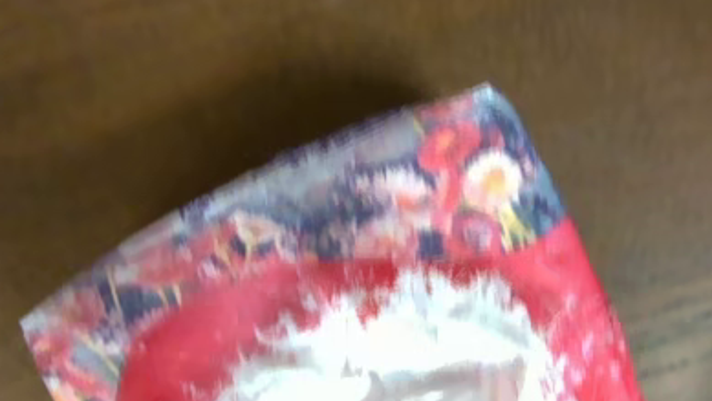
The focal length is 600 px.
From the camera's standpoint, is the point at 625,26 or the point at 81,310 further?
the point at 625,26

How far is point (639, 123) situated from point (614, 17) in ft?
0.118

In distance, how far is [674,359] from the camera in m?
0.197

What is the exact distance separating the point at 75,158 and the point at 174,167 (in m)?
0.031

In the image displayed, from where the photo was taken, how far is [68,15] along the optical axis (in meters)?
0.191

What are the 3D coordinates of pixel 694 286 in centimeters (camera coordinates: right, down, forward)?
(11.5, 2.9, 19.8)

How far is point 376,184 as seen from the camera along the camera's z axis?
0.452ft

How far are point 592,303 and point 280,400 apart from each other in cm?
7.5

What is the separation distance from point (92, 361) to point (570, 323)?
4.33 inches

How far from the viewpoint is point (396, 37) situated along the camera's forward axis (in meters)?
0.196

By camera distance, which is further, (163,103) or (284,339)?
(163,103)

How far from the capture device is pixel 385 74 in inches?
7.68

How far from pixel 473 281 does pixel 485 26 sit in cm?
9.8

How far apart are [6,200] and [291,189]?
0.356 ft

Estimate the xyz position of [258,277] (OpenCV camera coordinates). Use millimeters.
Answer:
(-22, 18, 134)

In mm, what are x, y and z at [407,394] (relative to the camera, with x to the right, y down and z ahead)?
(12, 44, 132)

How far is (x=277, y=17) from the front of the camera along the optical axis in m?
0.194

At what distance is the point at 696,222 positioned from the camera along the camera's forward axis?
198 millimetres

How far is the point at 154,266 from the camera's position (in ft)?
0.446

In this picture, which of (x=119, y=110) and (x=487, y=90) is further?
(x=119, y=110)

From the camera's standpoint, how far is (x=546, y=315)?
135 mm
